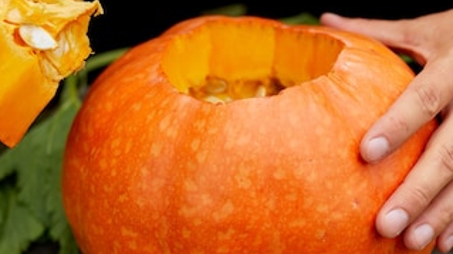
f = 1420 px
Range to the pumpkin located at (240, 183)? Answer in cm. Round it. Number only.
82

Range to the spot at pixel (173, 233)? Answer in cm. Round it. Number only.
83

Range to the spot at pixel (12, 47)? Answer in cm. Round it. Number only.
78

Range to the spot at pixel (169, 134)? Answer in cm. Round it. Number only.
83

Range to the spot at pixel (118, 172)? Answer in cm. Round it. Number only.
85

